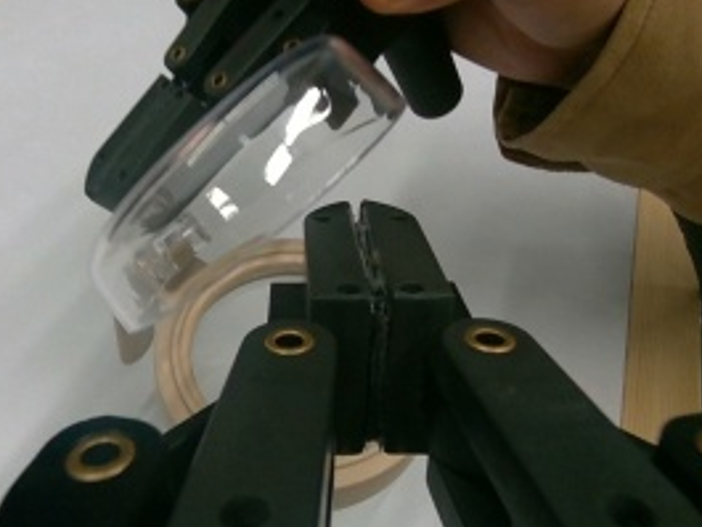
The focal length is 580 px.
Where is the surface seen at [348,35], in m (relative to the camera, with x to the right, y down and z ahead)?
(-0.001, -0.061, 0.154)

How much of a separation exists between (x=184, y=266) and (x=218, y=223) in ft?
0.045

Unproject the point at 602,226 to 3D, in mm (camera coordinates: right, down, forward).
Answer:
(153, -23, 361)

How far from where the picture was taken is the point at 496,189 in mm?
370

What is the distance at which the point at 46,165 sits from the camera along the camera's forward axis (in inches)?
12.48

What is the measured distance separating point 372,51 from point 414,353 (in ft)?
0.349

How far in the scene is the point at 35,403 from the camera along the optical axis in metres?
0.226

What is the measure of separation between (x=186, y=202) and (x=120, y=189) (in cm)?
3.7

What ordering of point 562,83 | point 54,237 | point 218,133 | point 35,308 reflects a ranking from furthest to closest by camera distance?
1. point 54,237
2. point 35,308
3. point 562,83
4. point 218,133

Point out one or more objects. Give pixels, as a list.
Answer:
- clear round lid [260,165]

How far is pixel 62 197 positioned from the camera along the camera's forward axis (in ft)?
0.994

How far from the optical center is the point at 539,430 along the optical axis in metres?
0.062

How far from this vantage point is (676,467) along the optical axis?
6.0 centimetres

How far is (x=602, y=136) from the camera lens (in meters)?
0.207

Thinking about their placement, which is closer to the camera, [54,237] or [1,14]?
[54,237]

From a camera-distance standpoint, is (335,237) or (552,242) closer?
(335,237)

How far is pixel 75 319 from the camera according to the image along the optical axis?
25.5 centimetres

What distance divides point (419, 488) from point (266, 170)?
162mm
